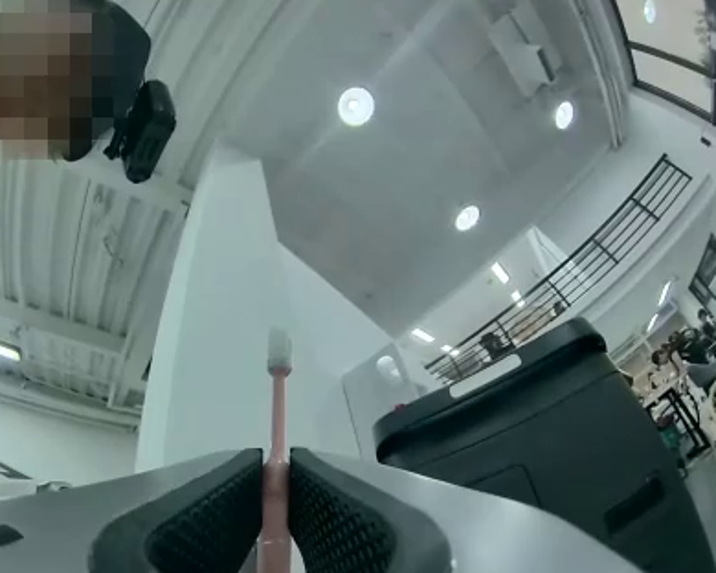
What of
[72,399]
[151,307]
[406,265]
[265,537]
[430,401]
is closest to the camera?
[265,537]

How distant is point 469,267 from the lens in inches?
248.41

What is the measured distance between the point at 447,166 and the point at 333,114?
7.022ft

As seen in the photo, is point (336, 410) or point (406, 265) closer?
point (336, 410)

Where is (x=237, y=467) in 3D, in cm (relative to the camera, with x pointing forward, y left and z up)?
(7.7, 3.8, -6.3)

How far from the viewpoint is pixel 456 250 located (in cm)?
586.6

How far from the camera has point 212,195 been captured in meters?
0.706

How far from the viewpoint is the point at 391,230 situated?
5052mm

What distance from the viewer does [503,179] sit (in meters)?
5.173

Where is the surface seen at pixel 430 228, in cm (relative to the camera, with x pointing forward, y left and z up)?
(535.8, -136.9, 107.6)

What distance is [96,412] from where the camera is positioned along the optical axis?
214.6 centimetres

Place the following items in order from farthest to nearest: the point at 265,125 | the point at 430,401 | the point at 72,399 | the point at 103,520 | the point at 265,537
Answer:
the point at 72,399 → the point at 265,125 → the point at 430,401 → the point at 265,537 → the point at 103,520

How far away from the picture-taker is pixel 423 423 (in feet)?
1.550

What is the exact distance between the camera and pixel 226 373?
352mm

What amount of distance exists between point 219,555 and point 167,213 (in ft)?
6.358

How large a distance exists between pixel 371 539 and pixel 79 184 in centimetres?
208.6

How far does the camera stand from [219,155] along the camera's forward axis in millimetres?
1010

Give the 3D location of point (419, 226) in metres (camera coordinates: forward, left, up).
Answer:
(5.238, -1.137, 1.085)

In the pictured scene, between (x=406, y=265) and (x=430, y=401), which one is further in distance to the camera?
(x=406, y=265)

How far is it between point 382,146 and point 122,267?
377.6cm

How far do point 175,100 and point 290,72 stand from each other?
0.637 meters

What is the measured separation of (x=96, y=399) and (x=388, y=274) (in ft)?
17.619
